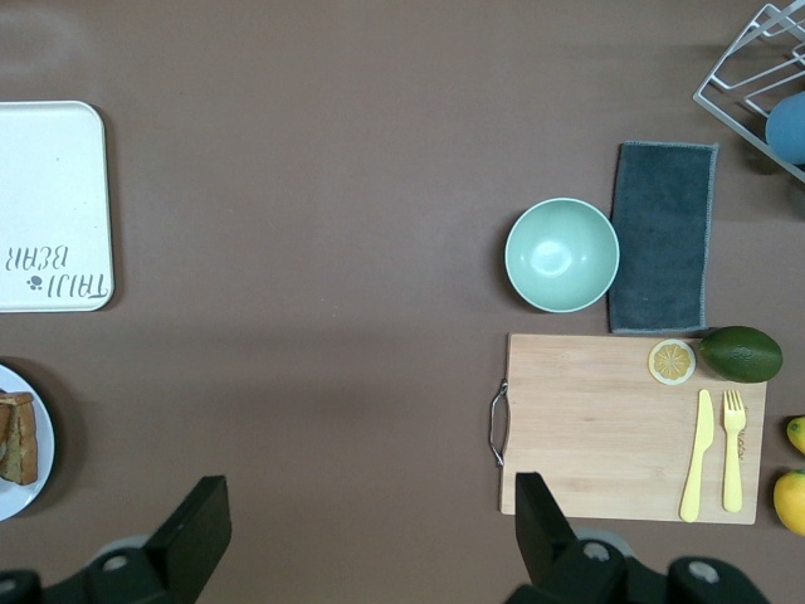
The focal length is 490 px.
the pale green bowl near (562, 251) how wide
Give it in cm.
13.3 cm
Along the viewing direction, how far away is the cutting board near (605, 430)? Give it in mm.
619 mm
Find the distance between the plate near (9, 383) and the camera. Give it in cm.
61.0 cm
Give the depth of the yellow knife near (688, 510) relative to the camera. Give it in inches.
24.4 in
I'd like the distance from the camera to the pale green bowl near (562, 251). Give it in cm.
60.1 cm
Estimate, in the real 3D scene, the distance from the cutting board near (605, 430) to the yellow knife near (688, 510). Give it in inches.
5.9 in
